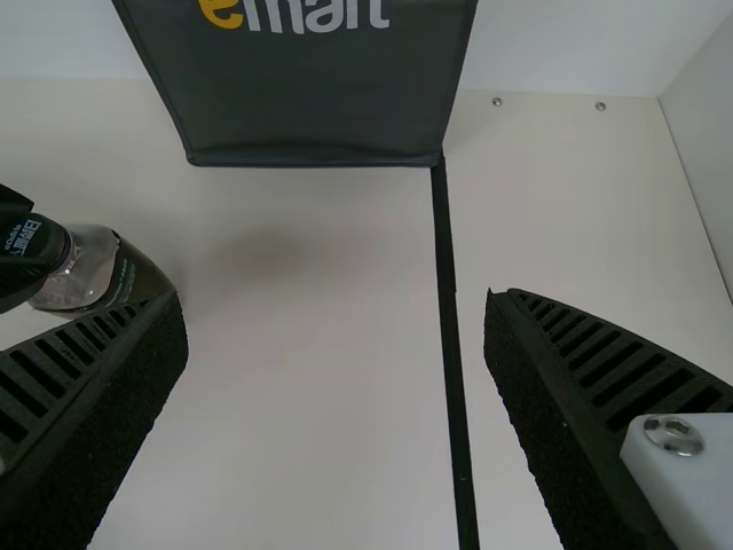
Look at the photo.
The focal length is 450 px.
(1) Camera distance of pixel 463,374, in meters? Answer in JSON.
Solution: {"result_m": 0.436}
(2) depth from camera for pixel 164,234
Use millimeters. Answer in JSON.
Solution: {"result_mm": 488}
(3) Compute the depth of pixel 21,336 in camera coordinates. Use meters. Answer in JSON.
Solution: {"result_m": 0.438}
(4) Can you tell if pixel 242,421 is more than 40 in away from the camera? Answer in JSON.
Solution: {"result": false}
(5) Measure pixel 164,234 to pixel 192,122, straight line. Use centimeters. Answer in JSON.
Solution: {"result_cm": 12.4}
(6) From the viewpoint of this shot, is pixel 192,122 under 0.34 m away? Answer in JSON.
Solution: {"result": false}
